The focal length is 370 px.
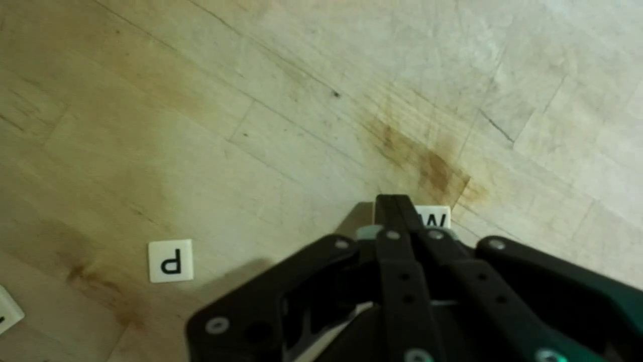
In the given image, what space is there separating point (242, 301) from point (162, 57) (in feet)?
0.421

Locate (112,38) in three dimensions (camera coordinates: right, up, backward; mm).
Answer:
(-97, 65, -168)

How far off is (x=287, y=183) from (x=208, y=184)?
3.6 centimetres

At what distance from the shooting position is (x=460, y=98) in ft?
0.591

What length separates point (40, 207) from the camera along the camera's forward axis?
0.165m

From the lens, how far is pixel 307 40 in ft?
0.573

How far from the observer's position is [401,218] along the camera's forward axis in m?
0.142

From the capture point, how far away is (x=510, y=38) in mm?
182

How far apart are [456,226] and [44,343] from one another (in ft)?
0.648

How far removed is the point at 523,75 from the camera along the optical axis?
182mm

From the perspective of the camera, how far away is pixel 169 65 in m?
0.170

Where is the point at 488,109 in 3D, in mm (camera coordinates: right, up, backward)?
(80, 36, -181)

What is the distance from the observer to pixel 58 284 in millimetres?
166

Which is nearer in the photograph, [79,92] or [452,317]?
[452,317]

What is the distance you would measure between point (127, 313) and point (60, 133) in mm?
87

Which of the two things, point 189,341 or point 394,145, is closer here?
point 189,341

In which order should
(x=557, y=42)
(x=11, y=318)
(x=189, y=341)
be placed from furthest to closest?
(x=557, y=42), (x=11, y=318), (x=189, y=341)

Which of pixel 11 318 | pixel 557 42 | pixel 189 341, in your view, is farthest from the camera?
pixel 557 42

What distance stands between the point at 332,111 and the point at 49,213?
0.447 feet

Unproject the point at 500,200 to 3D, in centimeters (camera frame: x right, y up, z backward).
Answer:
(8.7, -0.9, -18.2)

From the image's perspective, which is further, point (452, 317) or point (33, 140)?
point (33, 140)

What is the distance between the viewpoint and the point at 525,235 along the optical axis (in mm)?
183

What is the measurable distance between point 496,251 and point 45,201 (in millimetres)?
186
